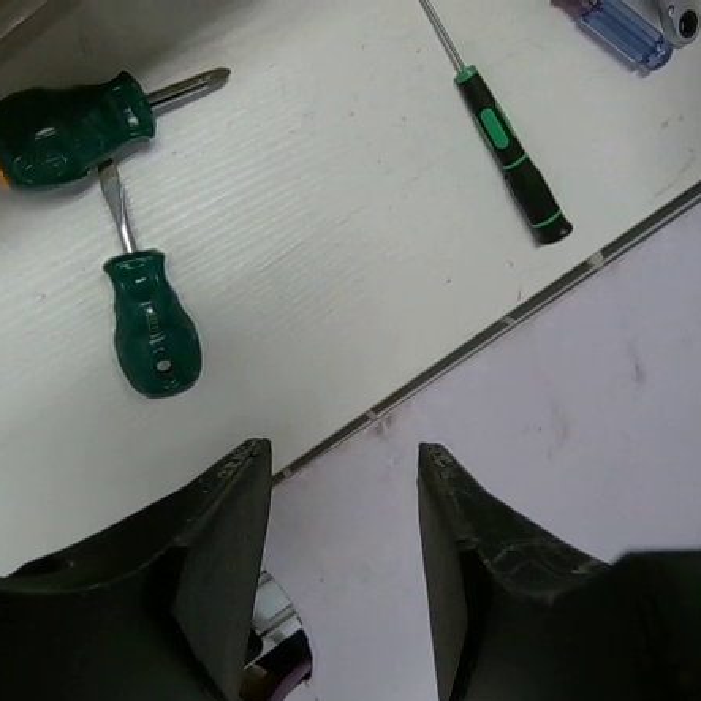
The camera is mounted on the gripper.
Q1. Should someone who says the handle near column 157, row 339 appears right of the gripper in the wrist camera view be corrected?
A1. yes

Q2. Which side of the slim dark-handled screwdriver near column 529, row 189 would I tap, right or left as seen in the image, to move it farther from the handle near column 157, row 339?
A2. left

